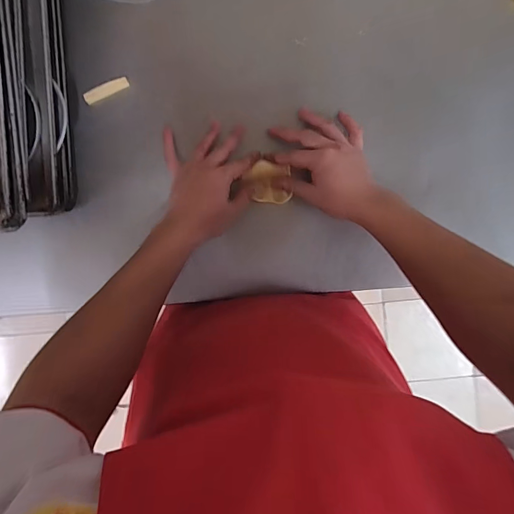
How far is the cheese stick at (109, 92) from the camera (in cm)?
52.4
